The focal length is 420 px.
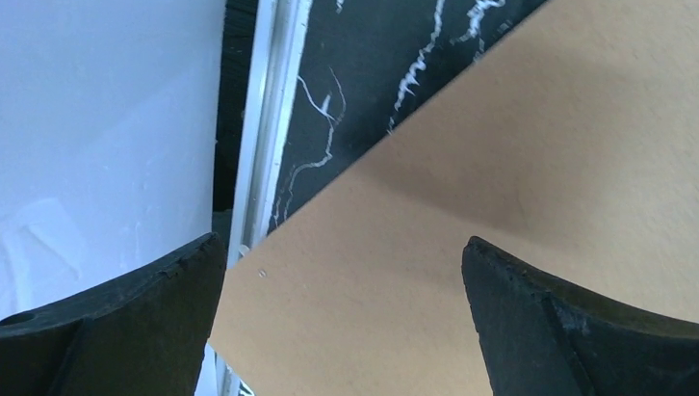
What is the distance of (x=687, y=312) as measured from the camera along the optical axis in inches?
5.74

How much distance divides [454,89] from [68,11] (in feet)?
0.471

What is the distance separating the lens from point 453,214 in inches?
6.59

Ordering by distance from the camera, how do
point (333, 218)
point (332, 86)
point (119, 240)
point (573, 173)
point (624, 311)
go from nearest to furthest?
1. point (624, 311)
2. point (573, 173)
3. point (332, 86)
4. point (333, 218)
5. point (119, 240)

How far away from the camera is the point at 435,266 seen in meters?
0.180

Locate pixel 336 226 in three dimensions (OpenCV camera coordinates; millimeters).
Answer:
(-6, 13, 192)

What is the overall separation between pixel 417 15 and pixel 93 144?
5.88 inches

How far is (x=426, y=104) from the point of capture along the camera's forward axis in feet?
0.502

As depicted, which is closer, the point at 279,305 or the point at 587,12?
the point at 587,12

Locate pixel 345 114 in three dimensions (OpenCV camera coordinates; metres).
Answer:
(-0.002, -0.034, 0.168)

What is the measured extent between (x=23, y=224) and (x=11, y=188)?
0.018 metres

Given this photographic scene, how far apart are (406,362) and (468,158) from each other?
0.112m

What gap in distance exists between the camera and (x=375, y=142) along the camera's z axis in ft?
0.552

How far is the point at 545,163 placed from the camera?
0.145 meters

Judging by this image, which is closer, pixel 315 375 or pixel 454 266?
pixel 454 266

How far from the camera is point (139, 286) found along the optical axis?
9.5cm

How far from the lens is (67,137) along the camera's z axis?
17.1 cm

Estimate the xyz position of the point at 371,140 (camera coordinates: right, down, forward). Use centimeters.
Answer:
(0.9, -2.3, 16.9)

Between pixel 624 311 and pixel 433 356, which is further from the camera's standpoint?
pixel 433 356

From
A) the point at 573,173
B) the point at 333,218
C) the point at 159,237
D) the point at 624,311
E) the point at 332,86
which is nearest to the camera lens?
the point at 624,311

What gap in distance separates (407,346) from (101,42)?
19.2 cm

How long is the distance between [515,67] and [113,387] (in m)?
0.140

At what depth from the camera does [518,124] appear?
143mm
